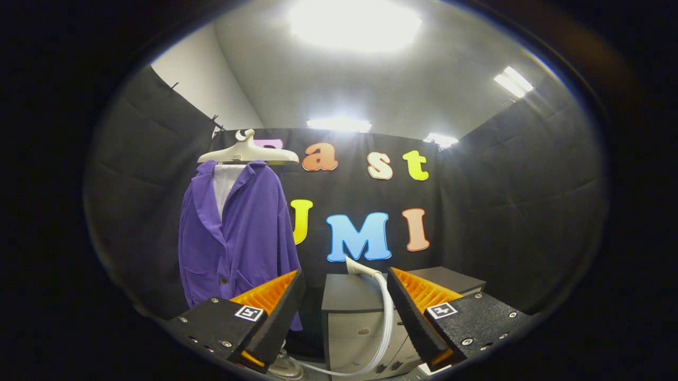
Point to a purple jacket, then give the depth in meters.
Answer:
(241, 235), 0.366 meters

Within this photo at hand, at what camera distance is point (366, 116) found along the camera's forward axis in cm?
257.9

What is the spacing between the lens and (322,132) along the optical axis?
3.832 ft

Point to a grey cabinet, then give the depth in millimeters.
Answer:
(352, 296), 436 millimeters

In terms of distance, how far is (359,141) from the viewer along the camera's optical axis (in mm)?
1144

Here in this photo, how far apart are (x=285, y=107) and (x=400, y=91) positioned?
180.7cm

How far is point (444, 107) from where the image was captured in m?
2.024

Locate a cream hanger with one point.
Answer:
[248, 153]

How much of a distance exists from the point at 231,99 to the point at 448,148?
8.400 ft

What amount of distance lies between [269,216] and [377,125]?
2935 mm

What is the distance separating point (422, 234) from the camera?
3.079 feet

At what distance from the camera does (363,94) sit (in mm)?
2081

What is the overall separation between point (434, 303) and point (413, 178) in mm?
1077

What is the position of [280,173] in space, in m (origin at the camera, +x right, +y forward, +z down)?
(-0.400, 1.046, -0.171)

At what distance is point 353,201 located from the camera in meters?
1.001

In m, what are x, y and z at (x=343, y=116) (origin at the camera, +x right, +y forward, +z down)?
(-0.007, 2.636, -1.555)

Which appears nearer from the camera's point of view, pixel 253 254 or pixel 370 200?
pixel 253 254

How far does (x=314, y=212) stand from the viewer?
0.980 meters

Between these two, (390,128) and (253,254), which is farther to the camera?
(390,128)

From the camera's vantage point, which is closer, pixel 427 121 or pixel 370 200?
pixel 370 200
